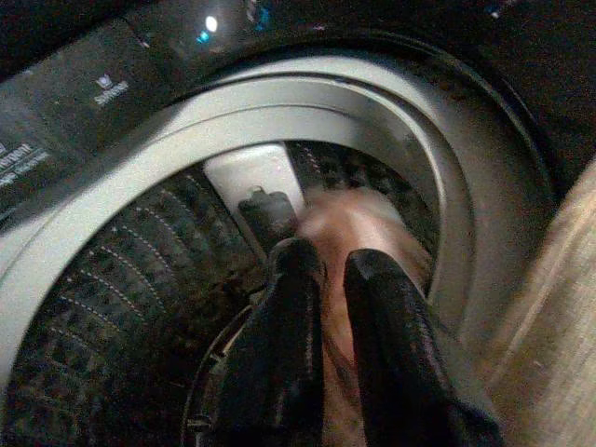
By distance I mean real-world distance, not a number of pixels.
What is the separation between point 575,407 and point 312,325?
9.8cm

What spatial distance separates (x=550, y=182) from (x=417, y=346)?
0.643 feet

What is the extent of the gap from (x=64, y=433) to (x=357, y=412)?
0.434m

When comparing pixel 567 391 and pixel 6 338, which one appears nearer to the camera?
pixel 567 391

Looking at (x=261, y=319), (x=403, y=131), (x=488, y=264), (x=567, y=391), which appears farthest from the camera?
(x=403, y=131)

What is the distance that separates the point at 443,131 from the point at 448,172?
1.05 inches

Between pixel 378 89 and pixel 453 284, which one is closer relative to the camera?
pixel 453 284

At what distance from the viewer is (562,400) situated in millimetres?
99

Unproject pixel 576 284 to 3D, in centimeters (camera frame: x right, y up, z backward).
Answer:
(8.6, -1.9, -11.7)

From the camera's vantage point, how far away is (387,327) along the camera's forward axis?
65 mm

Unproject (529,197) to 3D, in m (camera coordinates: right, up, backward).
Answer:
(0.128, 0.014, -0.211)

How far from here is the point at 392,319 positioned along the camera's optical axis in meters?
0.066

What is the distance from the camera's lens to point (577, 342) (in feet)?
0.353

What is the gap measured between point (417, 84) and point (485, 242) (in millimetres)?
117

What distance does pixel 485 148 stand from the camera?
0.234 m

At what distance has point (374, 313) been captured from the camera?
0.226ft

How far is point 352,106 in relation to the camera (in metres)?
0.298

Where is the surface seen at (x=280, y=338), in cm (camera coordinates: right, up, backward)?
(-0.3, -1.9, -6.3)

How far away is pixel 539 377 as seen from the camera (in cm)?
10.5

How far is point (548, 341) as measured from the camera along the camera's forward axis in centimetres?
10.7

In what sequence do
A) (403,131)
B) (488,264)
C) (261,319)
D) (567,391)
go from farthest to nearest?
(403,131) > (488,264) > (567,391) > (261,319)

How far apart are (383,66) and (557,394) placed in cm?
23.0

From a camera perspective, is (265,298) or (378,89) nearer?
(265,298)
